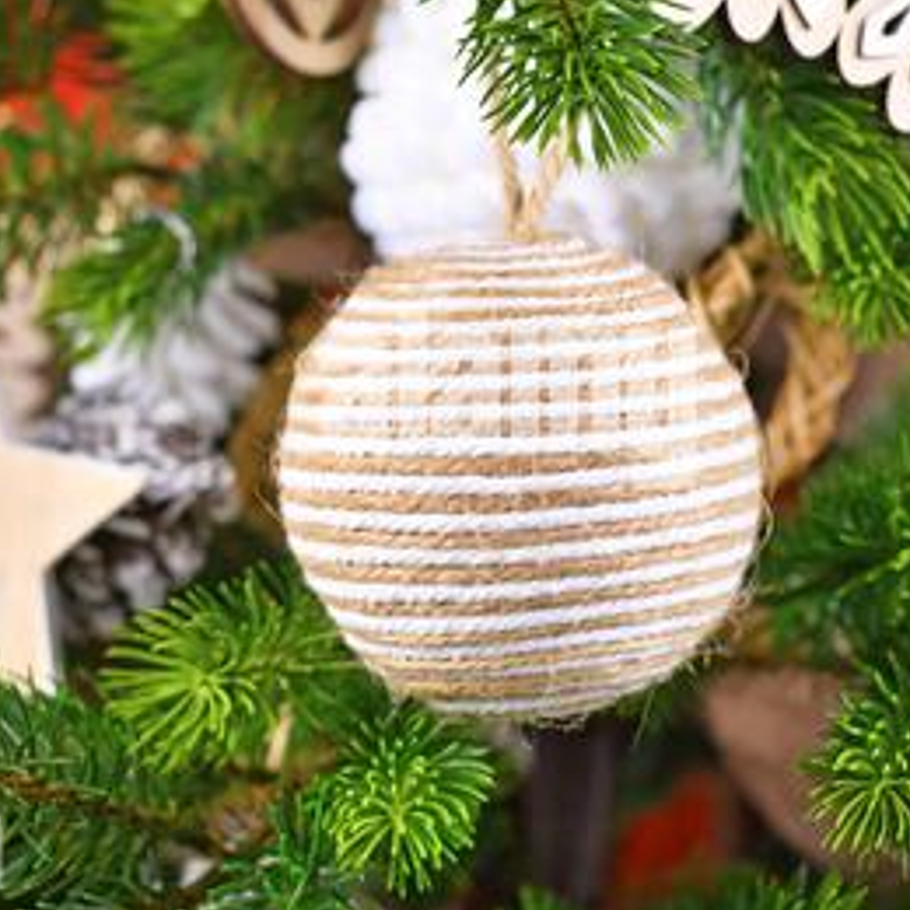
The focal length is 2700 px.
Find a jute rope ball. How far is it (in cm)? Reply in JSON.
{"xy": [519, 477], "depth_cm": 41.9}
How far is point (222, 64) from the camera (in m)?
0.53
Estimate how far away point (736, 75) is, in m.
0.47
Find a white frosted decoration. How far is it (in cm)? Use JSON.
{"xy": [460, 159], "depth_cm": 49.6}
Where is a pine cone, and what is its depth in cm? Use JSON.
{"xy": [152, 516], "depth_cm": 54.5}
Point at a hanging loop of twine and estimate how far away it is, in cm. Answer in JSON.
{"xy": [505, 152], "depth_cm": 44.3}
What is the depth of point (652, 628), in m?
0.43
